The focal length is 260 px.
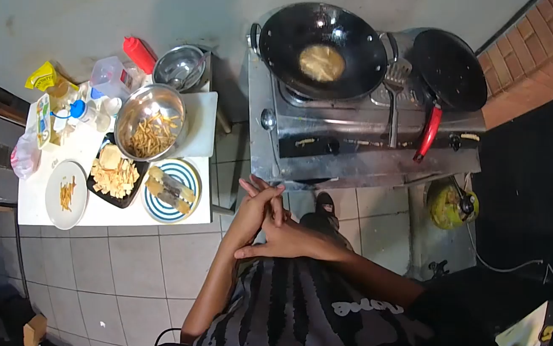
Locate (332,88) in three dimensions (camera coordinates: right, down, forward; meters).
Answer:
(0.138, -0.210, 0.610)

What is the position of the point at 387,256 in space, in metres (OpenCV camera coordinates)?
(0.675, 0.496, 1.418)

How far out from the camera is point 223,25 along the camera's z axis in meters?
0.741

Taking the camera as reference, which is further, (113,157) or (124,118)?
(113,157)

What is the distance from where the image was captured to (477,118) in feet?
2.133

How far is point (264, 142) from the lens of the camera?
2.500 feet

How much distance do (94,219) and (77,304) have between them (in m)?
1.386

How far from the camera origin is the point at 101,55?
760mm

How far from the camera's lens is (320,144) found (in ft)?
2.233

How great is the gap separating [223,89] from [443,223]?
1.470m

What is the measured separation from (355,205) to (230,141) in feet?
2.775

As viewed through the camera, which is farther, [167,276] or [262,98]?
[167,276]

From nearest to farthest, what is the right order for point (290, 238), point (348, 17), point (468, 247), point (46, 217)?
1. point (290, 238)
2. point (348, 17)
3. point (46, 217)
4. point (468, 247)

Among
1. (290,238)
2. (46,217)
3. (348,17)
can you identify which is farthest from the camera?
(46,217)

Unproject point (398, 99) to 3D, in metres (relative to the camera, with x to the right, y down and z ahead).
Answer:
(0.345, -0.211, 0.661)

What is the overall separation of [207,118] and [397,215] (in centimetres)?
131.5

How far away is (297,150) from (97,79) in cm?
83.2

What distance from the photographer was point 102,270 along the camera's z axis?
1427mm

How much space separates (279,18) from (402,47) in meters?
0.430

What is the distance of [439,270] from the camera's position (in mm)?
1272

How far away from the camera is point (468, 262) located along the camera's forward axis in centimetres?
129.8

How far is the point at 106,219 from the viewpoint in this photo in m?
0.734

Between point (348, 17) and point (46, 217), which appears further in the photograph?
point (46, 217)
